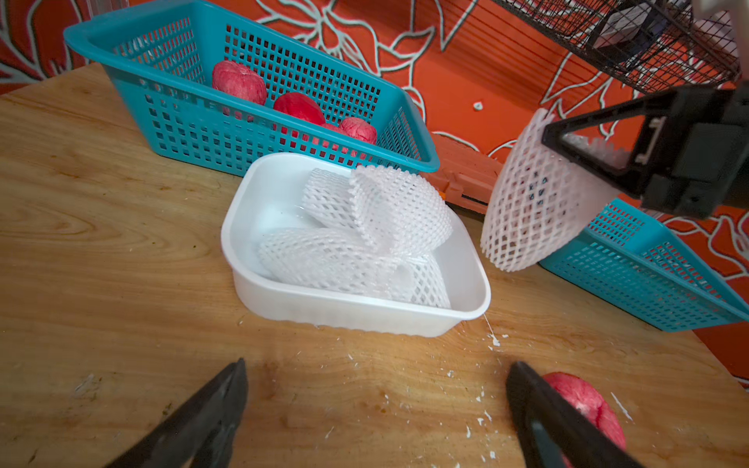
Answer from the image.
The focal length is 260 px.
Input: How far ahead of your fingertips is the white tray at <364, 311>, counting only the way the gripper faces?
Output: 9.3 centimeters.
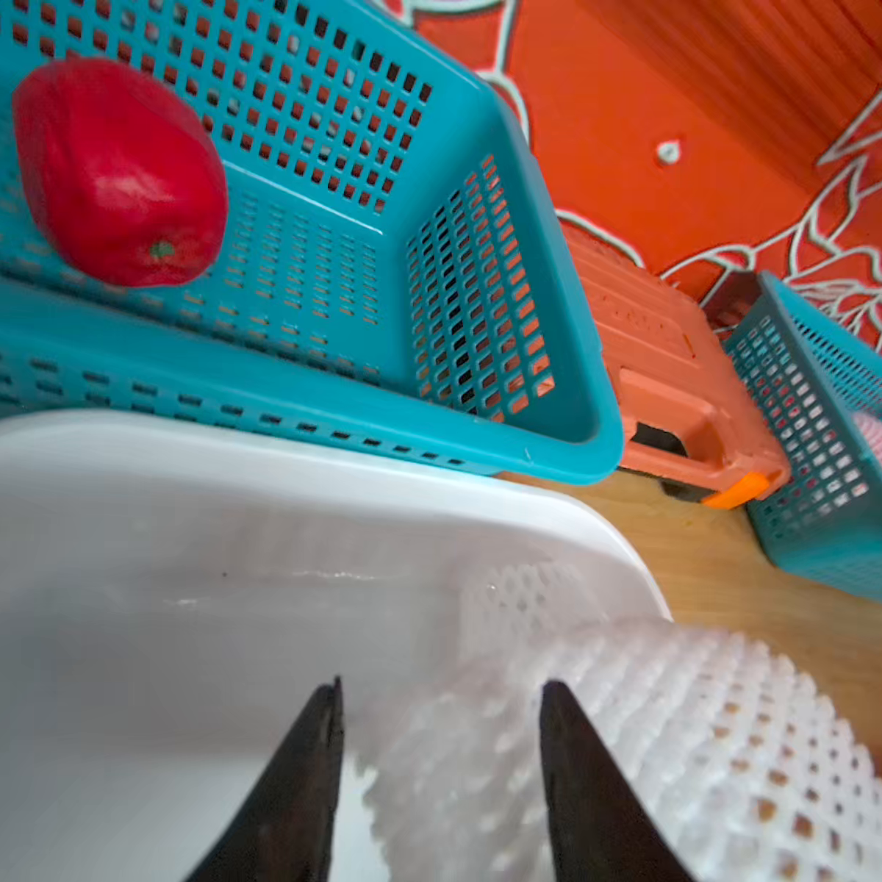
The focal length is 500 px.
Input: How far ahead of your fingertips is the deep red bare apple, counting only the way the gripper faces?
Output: 12.8 centimeters.
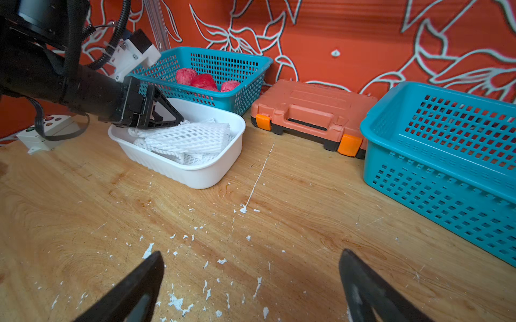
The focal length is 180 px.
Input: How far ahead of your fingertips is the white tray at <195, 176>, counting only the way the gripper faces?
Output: 17.8 centimeters.
